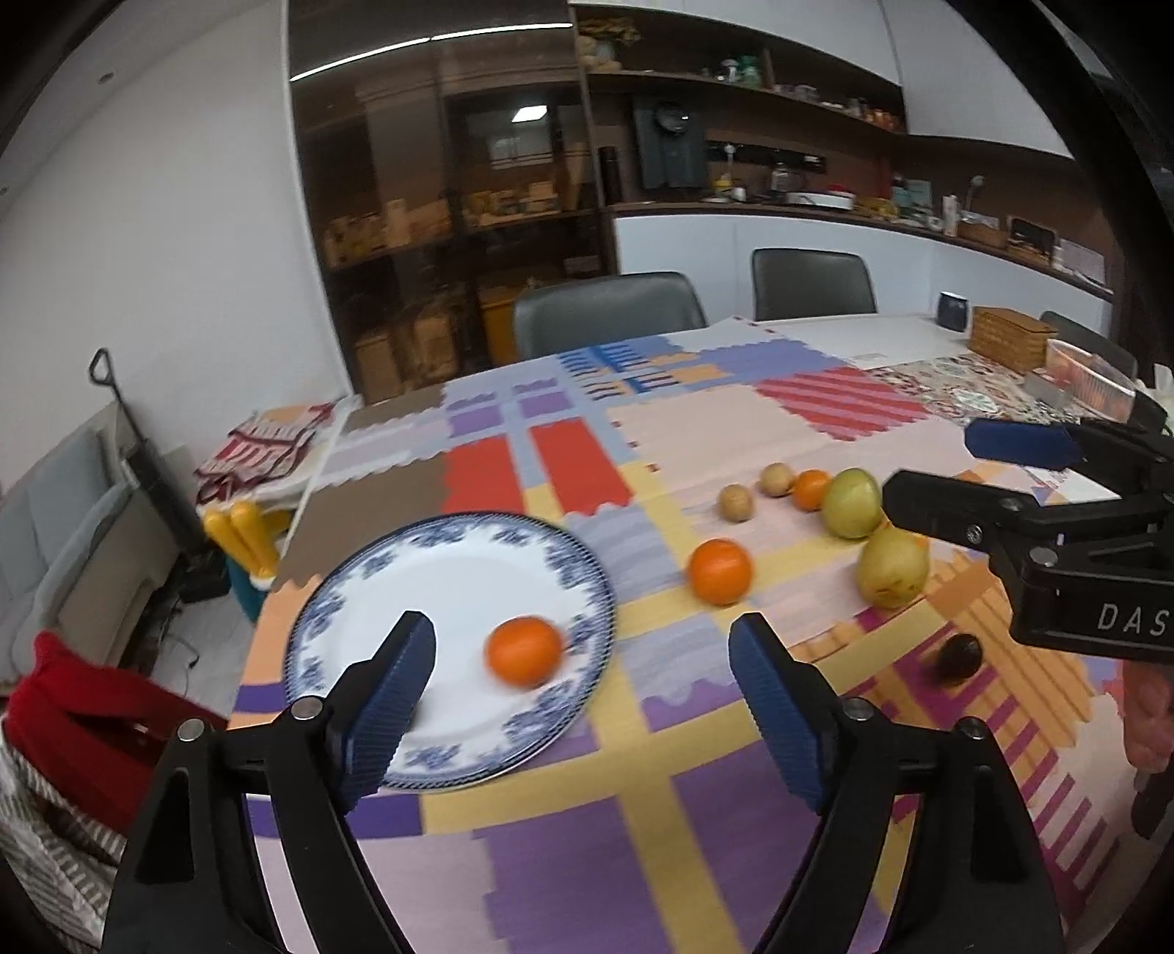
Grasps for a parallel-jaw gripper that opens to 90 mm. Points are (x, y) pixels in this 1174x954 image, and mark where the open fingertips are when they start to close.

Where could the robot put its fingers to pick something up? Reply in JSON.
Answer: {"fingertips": [[668, 580], [768, 590]]}

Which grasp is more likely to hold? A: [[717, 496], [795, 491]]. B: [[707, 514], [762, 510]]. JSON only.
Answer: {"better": "B", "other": "slips"}

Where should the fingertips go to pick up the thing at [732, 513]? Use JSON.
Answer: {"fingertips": [[691, 514], [776, 508]]}

